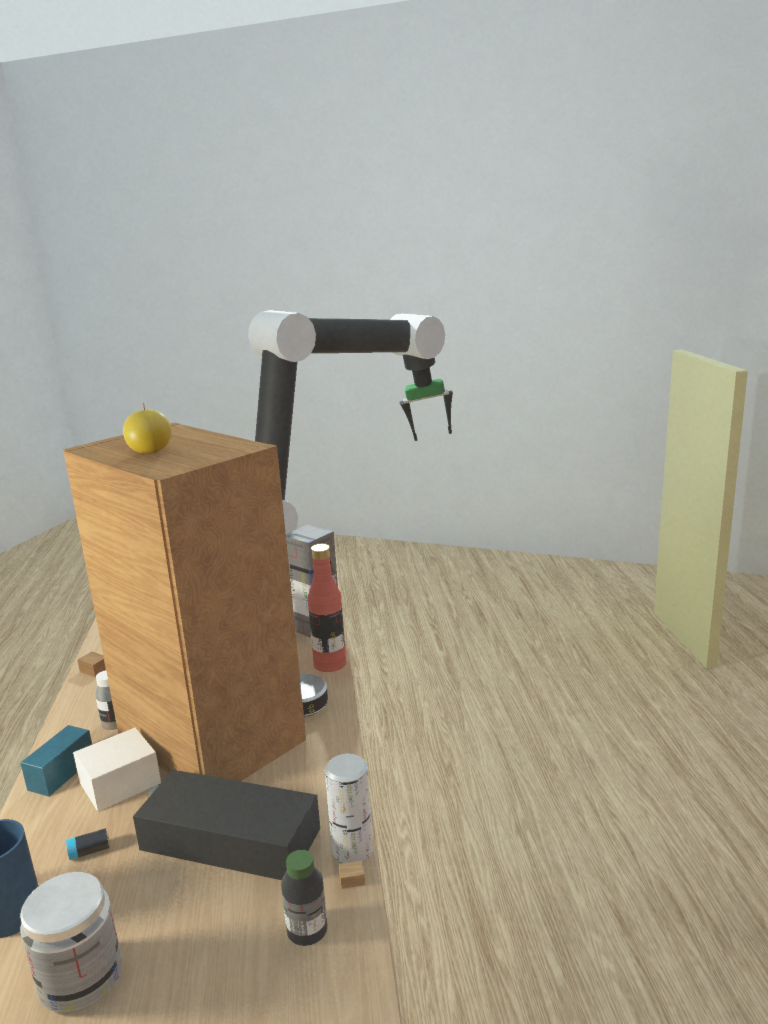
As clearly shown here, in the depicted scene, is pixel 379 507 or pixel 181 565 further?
pixel 379 507

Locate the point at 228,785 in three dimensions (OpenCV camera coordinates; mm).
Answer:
(-209, 368, 1084)

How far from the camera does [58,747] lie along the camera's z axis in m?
1.19

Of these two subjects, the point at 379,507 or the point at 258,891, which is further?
the point at 379,507

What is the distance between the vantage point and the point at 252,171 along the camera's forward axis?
154.63 inches

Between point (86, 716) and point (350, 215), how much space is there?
120.21 inches

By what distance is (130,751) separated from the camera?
116.7 centimetres

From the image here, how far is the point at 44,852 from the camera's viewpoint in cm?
106.2

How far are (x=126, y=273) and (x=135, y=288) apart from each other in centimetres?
9.1

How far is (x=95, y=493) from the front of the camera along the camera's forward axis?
110.2 centimetres

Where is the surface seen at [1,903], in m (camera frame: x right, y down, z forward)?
(-0.438, 0.448, 0.921)

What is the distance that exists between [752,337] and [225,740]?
120.72 inches

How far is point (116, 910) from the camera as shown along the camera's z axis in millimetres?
966

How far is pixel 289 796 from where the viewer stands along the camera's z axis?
1057mm

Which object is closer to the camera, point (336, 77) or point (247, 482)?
point (247, 482)

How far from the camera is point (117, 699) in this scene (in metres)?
1.26

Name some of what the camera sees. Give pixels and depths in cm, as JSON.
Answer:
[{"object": "can", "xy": [349, 808], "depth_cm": 98.0}]

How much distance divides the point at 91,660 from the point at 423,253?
9.260ft
